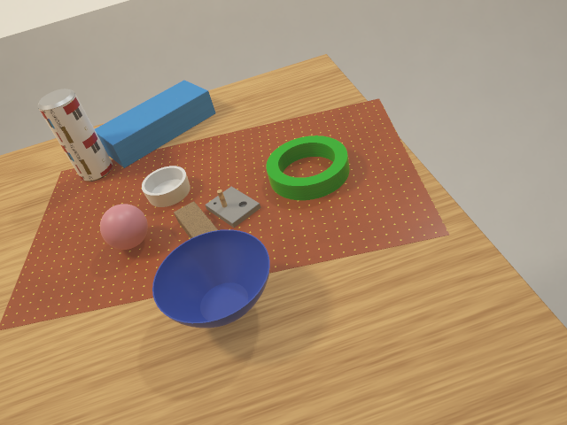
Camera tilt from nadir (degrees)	49 degrees
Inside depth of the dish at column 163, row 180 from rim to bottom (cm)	2 centimeters
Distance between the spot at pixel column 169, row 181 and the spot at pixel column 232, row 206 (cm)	13 centimeters
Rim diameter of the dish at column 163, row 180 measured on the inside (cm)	6 centimeters
